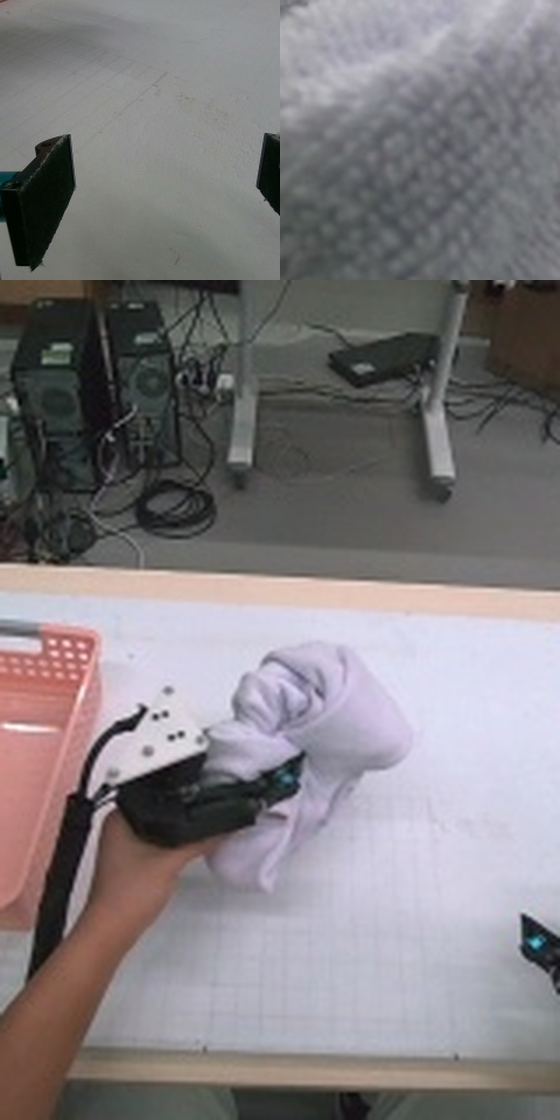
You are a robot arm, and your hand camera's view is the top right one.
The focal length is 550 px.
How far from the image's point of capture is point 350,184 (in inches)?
1.99

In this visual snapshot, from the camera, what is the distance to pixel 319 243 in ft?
0.166

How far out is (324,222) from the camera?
51 millimetres

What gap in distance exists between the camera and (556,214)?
2.26 inches
